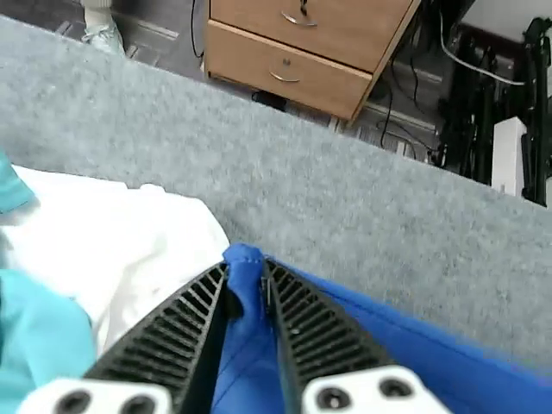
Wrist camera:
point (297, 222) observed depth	325 mm
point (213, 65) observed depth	1164 mm
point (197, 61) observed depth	1290 mm
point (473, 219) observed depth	338 mm
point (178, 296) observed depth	108 mm
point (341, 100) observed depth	1150 mm
